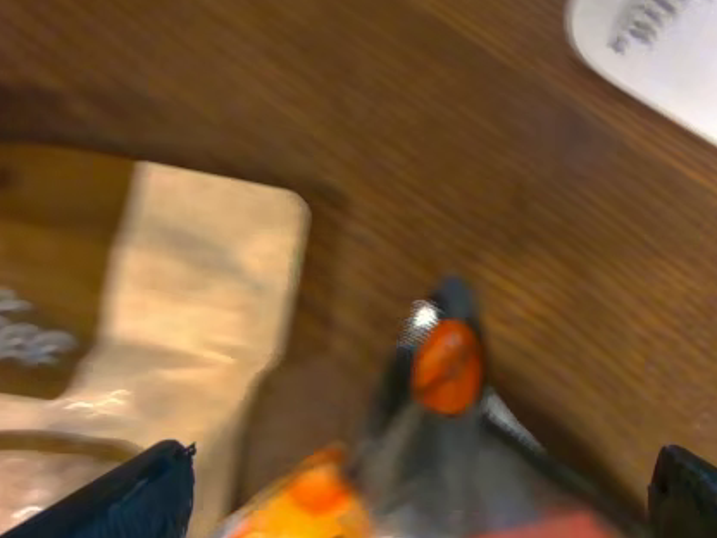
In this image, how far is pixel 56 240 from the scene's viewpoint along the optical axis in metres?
0.15

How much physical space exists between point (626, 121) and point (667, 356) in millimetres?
65

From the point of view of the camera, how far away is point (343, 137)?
165mm

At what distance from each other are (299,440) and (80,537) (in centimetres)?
9.5

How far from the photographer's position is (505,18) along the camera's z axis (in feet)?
0.52

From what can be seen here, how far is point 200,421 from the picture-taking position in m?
0.15

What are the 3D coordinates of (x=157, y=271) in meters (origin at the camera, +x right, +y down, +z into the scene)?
(-0.051, 0.001, 0.150)

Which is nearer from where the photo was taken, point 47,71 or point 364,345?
point 364,345

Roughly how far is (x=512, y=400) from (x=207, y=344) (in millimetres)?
82

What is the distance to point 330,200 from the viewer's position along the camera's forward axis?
16.4 cm

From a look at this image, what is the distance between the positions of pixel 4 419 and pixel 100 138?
8.6cm

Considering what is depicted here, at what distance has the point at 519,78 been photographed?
0.510 feet

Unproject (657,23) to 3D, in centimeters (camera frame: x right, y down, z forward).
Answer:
(6.9, -5.6, 12.1)

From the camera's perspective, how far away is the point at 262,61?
0.17m

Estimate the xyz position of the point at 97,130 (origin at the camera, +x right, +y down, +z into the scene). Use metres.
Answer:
(-0.080, -0.043, 0.182)

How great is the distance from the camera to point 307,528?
13.0 centimetres

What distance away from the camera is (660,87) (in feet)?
0.45

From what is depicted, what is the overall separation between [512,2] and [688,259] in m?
0.09

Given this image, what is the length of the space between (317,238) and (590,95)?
0.286 ft

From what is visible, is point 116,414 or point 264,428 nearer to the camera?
point 116,414

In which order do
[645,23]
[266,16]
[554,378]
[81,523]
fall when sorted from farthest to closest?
1. [266,16]
2. [554,378]
3. [645,23]
4. [81,523]

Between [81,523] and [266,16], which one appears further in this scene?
[266,16]

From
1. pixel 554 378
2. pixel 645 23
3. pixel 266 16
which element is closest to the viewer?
pixel 645 23
